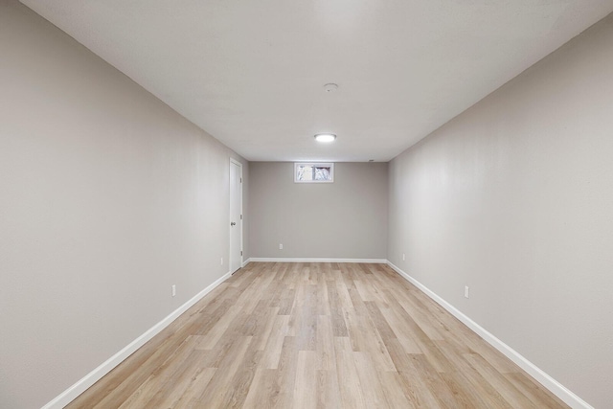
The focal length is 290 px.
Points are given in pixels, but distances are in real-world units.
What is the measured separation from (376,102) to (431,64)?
2.72 feet

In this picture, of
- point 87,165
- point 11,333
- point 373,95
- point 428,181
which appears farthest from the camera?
point 428,181

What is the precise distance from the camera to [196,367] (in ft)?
7.60

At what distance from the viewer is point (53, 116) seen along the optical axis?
1771 mm

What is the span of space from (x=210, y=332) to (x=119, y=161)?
1856 mm

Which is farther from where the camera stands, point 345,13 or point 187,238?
point 187,238

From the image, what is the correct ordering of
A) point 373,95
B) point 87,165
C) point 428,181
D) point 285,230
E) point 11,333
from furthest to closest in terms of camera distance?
point 285,230 → point 428,181 → point 373,95 → point 87,165 → point 11,333

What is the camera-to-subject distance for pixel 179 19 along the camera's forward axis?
1692mm

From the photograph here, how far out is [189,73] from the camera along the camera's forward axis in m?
2.37

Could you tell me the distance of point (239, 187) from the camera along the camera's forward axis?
6254 mm

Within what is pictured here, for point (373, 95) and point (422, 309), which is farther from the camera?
point (422, 309)

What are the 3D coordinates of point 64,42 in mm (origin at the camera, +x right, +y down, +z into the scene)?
(-1537, -1028, 1840)

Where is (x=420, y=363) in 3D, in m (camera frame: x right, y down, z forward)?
(0.93, 1.31, 2.38)

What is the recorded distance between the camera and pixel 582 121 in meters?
1.81

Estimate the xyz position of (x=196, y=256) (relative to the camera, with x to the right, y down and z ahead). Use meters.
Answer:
(-1.48, 0.70, 3.92)

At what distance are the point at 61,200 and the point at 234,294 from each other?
2.87 m

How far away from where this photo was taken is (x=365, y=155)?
6.02 meters

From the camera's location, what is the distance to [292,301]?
4.00 m

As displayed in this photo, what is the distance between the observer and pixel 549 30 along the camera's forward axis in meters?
1.78

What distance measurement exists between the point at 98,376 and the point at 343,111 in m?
3.22

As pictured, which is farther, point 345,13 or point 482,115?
point 482,115

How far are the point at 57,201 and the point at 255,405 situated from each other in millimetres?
1793

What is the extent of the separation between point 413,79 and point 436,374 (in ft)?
7.81
